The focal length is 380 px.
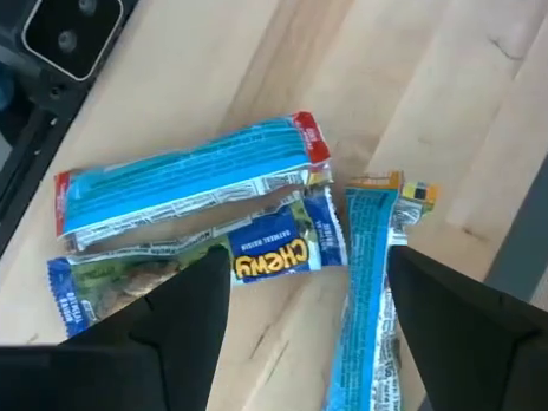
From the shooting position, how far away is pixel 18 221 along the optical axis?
0.191 meters

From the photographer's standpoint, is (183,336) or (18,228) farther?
(18,228)

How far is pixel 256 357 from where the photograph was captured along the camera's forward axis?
0.622 feet

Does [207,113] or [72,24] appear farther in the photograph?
[207,113]

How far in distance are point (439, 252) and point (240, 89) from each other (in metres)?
0.127

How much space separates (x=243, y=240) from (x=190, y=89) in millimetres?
80

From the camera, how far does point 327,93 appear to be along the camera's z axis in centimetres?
18.9

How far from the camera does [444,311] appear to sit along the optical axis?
0.078 metres

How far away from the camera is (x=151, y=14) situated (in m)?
0.191

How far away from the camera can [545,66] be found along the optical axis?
187 mm

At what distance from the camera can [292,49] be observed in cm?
19.0

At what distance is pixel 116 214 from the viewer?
0.561 ft

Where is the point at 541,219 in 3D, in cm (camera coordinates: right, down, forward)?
(13.2, 0.7, 18.6)

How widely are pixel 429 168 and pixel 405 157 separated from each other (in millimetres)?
13

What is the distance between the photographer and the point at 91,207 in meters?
0.173

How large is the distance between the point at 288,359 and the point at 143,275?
3.17 inches

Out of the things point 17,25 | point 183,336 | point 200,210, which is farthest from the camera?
point 200,210

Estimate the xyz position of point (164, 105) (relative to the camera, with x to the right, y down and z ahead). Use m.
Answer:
(-0.054, -0.049, 0.191)

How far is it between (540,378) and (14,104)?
22.9cm

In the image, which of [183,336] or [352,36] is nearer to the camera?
[183,336]

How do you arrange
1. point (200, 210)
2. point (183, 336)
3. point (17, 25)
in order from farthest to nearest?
point (200, 210)
point (17, 25)
point (183, 336)

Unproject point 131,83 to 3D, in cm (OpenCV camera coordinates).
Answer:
(-7.0, -6.0, 19.1)

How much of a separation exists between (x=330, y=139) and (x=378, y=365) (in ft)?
0.346
